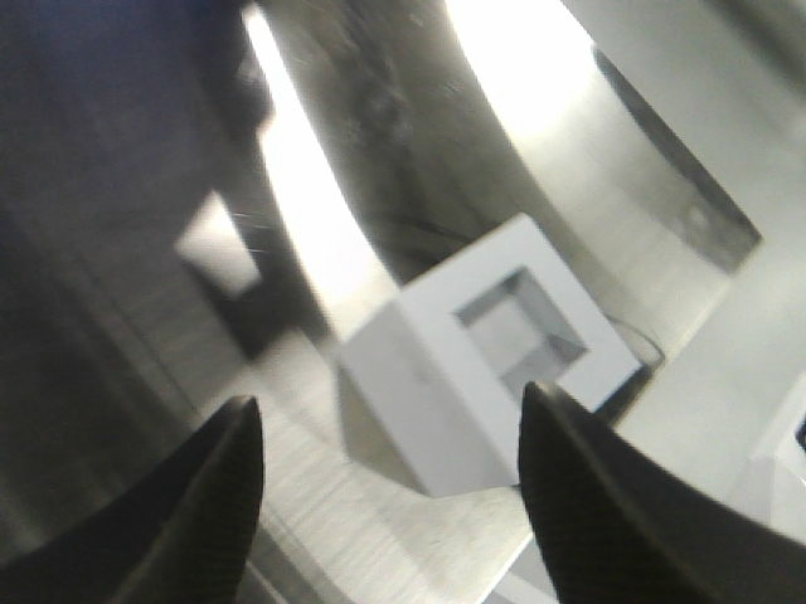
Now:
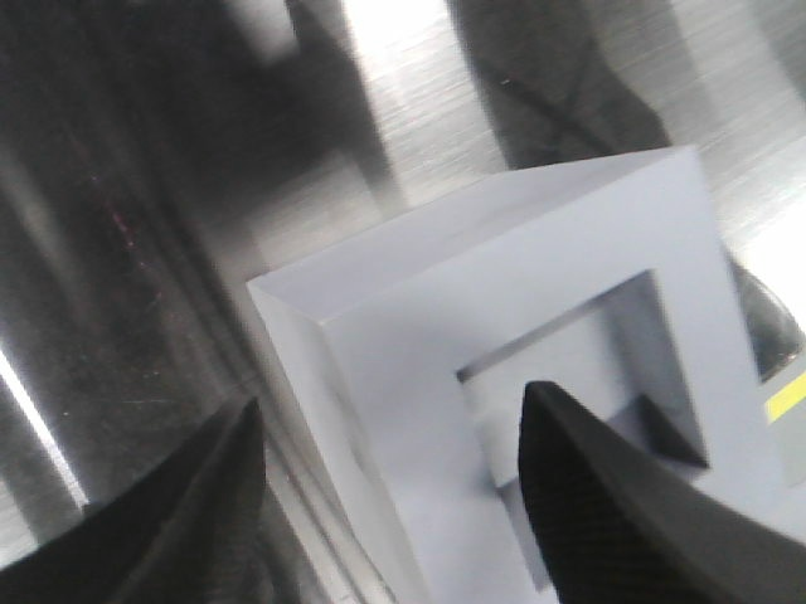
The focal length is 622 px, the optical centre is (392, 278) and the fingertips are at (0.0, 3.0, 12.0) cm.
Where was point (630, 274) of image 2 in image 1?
[516, 268]
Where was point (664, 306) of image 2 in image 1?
[540, 282]
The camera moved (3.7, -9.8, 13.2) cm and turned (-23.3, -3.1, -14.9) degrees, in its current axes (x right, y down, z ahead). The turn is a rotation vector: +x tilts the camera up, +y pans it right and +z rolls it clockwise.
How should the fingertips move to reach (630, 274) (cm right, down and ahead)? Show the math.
Same point in image 1: (516, 268)
Lens distortion: small
Corrected for the turn = (516, 268) rotated by (23.3, 3.1, 14.9) degrees = (597, 42)
Disparity in y = 42 - 274 = -232 px
Pixels from centre = 42 - 278 = -236 px
Depth = (focal length · move down - pixels from centre · move ahead) / disparity = (622 · (-9.8) - (-236) · 13.2) / (-232) = (-6095.6 - (-3115.2)) / (-232) = -2980.4 / (-232) = 12.8 cm
Right of the camera = (x - centre x) · depth / focal length = (630 - 392) · 12.8 / 622 = 4.9 cm
Down from the camera = (y - centre y) · depth / focal length = (274 - 278) · 12.8 / 622 = -0.1 cm
Offset = (right, down, depth) - fingertips = (4.9, -0.1, 12.8) - (0.0, 3.0, 12.0) = (4.9, -3.1, 0.8) cm
Would the fingertips close on that exact spot? no
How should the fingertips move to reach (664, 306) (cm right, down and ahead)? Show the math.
Same point in image 1: (540, 282)
Lens distortion: small
Corrected for the turn = (540, 282) rotated by (23.3, 3.1, 14.9) degrees = (616, 64)
Disparity in y = 64 - 306 = -242 px
Pixels from centre = 64 - 278 = -214 px
Depth = (focal length · move down - pixels from centre · move ahead) / disparity = (622 · (-9.8) - (-214) · 13.2) / (-242) = (-6095.6 - (-2824.8)) / (-242) = -3270.8 / (-242) = 13.5 cm
Right of the camera = (x - centre x) · depth / focal length = (664 - 392) · 13.5 / 622 = 5.9 cm
Down from the camera = (y - centre y) · depth / focal length = (306 - 278) · 13.5 / 622 = 0.6 cm
Offset = (right, down, depth) - fingertips = (5.9, 0.6, 13.5) - (0.0, 3.0, 12.0) = (5.9, -2.4, 1.5) cm
Would the fingertips close on that exact spot? no
